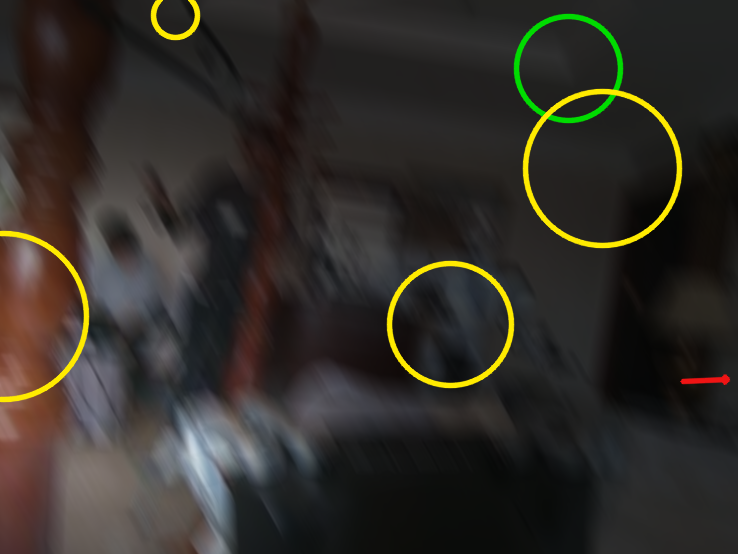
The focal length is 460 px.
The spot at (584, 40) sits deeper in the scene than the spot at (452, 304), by sixty-one centimetres.
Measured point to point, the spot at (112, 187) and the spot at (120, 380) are one hundred ninety-six centimetres apart.
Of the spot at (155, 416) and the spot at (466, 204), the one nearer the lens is the spot at (155, 416).
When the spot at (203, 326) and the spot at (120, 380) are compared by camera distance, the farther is the spot at (120, 380).
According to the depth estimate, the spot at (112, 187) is three hundred seventy-two centimetres from the camera.
